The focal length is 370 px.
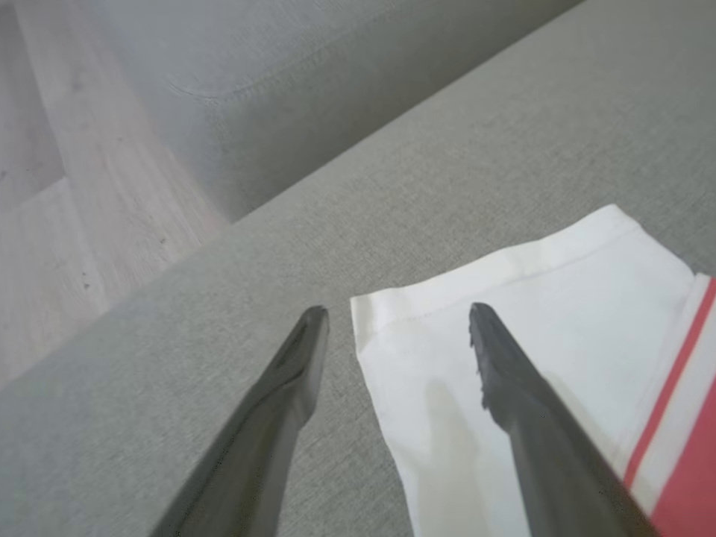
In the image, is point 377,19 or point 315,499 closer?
point 315,499

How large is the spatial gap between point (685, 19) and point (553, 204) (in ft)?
0.634

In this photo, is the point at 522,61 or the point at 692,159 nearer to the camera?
the point at 692,159

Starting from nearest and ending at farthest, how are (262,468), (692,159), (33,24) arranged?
(262,468) → (692,159) → (33,24)

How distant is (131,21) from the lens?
0.428 metres

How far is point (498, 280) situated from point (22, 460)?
0.243 metres

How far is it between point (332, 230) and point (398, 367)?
86 mm

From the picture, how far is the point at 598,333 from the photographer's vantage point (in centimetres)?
13.2

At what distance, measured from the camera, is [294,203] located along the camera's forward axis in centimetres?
22.5

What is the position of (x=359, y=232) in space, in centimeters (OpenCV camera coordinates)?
(0.1, -1.9, 19.4)

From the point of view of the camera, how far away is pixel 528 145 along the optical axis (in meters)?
0.195

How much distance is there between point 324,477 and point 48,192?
1023mm

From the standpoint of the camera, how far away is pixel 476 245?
170mm

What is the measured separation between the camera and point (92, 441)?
0.174 meters

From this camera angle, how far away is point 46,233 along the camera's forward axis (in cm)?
80.2

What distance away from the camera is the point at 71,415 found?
0.610 feet

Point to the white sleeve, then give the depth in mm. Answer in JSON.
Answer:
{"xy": [515, 297], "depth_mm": 148}

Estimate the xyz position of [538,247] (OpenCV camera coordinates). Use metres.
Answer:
(0.081, -0.010, 0.157)
